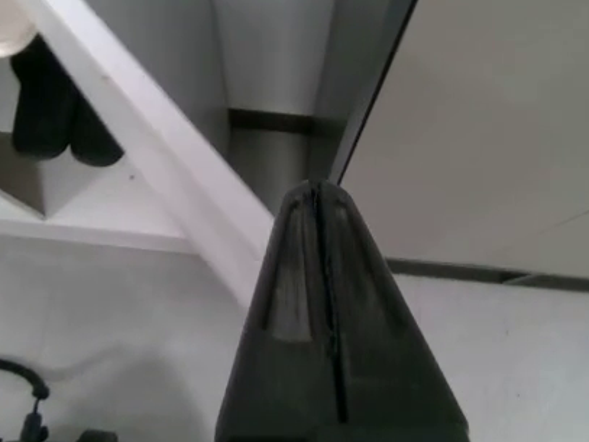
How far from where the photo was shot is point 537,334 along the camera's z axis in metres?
1.033

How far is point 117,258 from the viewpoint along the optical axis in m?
0.989

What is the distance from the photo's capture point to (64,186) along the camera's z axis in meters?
0.868

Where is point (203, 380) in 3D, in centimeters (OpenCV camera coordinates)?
(-18.5, 32.2, 95.0)

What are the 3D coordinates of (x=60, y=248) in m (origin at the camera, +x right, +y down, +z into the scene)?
(-0.499, 0.058, 0.986)

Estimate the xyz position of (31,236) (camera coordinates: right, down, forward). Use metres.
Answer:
(-0.562, 0.034, 0.985)

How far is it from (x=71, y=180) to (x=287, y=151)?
0.473 metres

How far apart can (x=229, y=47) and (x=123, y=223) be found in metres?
0.373

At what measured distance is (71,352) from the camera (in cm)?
96.2

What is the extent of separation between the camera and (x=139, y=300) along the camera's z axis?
3.206 feet

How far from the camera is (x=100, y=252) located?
990mm

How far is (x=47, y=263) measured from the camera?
979mm

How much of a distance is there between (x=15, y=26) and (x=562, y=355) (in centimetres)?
113.4

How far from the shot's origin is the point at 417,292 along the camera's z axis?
3.418 ft

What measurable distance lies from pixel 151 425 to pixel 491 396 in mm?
705

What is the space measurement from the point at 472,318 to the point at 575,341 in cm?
23.9

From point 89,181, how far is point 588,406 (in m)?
1.118

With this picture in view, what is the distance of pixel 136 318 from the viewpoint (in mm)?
973
